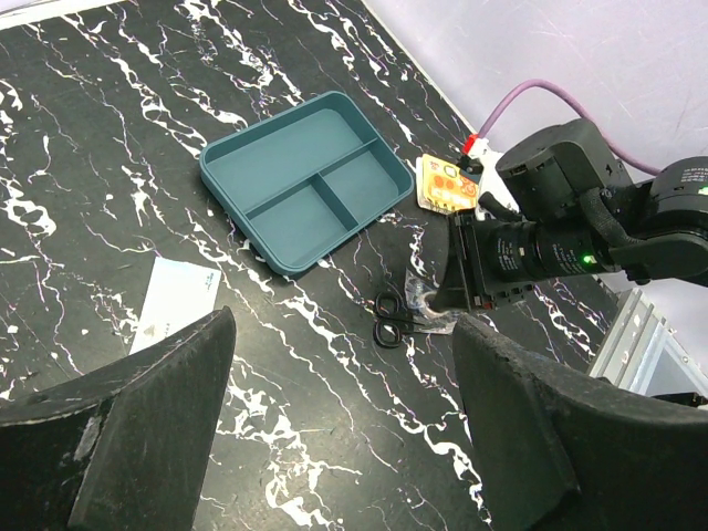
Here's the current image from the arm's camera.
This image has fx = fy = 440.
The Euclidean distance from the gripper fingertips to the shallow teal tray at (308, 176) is 0.34 metres.
